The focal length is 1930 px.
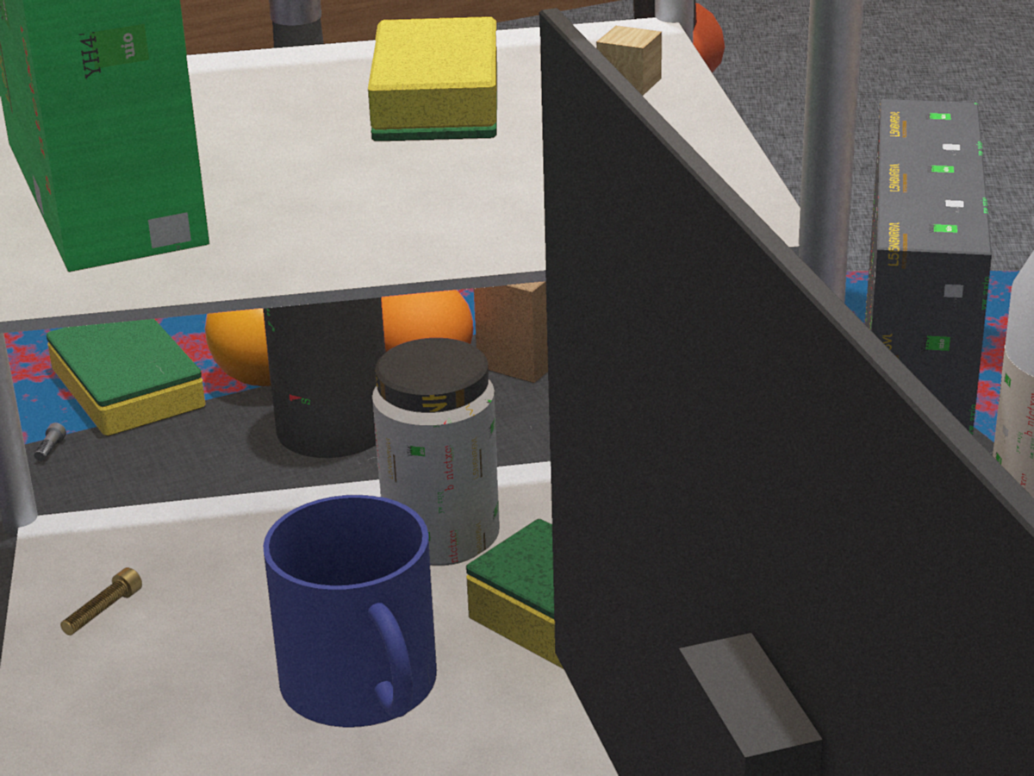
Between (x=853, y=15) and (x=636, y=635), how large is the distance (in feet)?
0.86

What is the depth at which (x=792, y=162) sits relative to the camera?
3.40 meters

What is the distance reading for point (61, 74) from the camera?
2.593 ft

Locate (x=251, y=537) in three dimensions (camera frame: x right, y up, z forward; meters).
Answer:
(-0.160, -0.090, 1.162)

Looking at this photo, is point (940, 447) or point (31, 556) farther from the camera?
point (31, 556)

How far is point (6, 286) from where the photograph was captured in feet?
2.70

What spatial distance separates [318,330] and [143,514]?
0.16 metres

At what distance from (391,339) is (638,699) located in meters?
0.56

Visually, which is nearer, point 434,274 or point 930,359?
point 434,274

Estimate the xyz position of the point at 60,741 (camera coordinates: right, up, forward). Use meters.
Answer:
(-0.238, -0.185, 1.006)

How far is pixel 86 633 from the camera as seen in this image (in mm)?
1086

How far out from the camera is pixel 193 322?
141.7 cm

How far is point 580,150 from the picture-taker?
72.4 centimetres

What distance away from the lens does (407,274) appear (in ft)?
2.69

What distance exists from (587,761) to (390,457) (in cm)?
21.9

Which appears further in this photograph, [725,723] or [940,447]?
[725,723]

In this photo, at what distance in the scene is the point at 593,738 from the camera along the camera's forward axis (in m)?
1.00
